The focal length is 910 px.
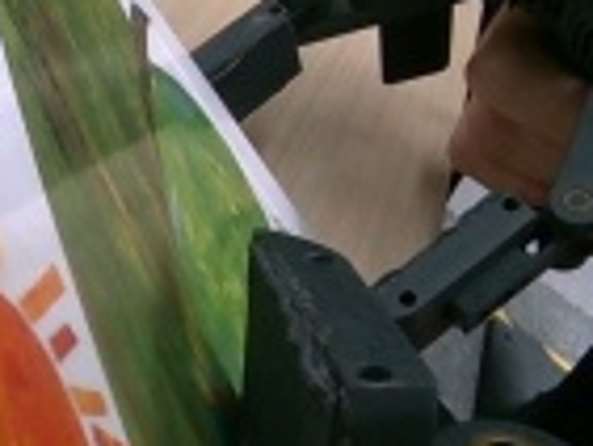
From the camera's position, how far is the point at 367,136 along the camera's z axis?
0.300m

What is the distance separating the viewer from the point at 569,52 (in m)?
0.216

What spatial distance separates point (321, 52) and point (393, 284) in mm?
149

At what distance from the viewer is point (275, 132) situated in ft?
0.879

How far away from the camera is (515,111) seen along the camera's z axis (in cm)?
24.1

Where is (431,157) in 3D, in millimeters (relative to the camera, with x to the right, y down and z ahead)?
(42, -21, 318)

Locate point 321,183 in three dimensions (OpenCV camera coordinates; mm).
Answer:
(6, -11, 267)

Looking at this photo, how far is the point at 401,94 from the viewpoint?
0.333m

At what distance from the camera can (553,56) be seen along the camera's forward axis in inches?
9.25

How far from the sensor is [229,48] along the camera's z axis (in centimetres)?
21.9

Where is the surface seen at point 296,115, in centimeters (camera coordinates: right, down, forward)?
(-0.1, -3.2, 28.1)

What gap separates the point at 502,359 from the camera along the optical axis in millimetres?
1617

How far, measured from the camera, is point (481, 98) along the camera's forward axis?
0.250 meters
